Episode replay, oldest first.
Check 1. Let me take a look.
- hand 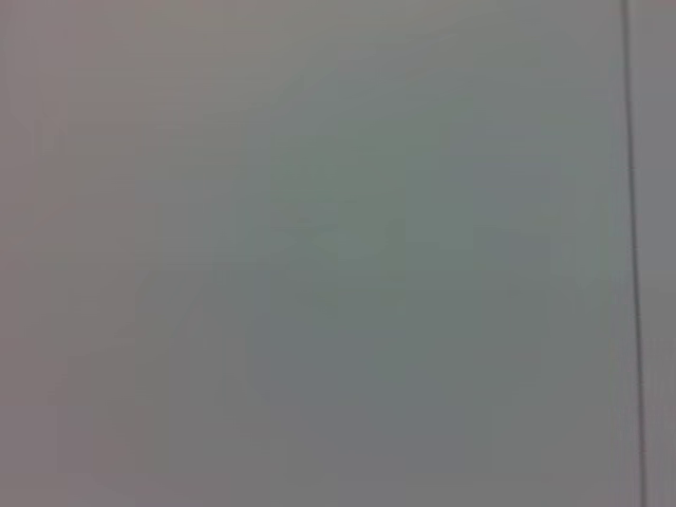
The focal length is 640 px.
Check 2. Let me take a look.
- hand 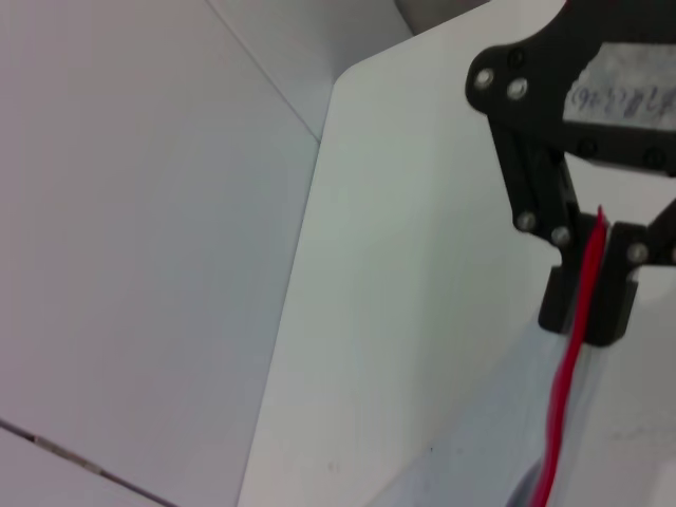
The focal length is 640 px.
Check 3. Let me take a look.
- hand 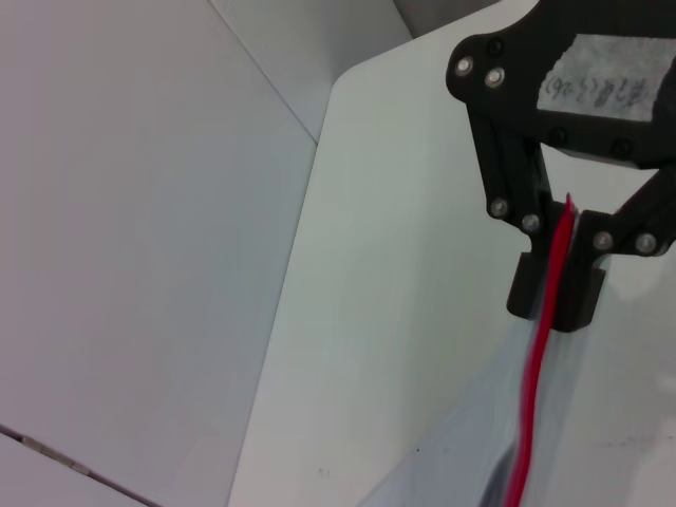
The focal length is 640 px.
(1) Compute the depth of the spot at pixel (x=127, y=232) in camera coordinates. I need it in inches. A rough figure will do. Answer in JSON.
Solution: {"value_in": 17}
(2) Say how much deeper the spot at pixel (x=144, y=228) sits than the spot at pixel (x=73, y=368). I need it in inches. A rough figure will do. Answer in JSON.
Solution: {"value_in": 3}
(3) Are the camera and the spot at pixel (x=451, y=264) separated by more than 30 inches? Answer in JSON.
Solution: {"value": false}
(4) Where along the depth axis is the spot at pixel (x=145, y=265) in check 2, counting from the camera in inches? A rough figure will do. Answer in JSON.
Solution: {"value_in": 17}
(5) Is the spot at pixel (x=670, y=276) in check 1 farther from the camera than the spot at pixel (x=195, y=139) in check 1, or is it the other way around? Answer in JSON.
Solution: {"value": "spot at pixel (x=670, y=276) in check 1"}
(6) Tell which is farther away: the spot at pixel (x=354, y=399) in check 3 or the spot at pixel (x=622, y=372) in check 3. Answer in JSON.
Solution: {"value": "spot at pixel (x=354, y=399) in check 3"}
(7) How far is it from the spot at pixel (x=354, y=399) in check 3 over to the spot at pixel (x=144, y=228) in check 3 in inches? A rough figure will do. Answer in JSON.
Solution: {"value_in": 7}
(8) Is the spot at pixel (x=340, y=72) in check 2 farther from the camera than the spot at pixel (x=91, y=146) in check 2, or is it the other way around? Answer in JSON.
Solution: {"value": "spot at pixel (x=340, y=72) in check 2"}
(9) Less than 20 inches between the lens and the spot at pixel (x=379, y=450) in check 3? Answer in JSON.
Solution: {"value": true}
